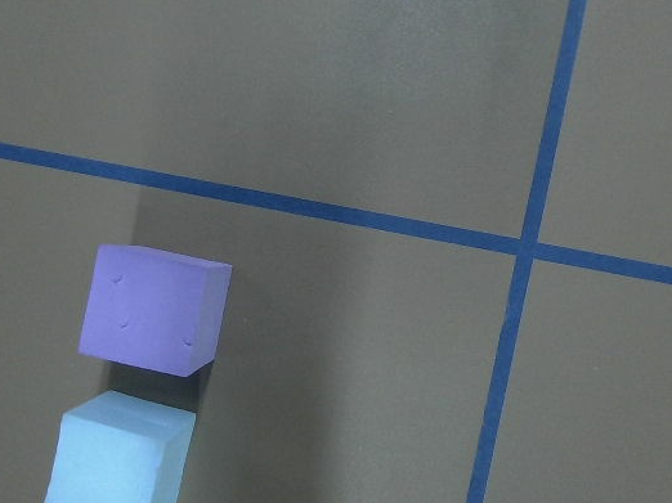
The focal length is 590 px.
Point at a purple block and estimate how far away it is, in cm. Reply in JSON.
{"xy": [155, 301], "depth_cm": 31.5}
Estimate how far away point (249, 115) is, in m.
0.37
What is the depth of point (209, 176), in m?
0.37
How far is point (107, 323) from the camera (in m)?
0.32
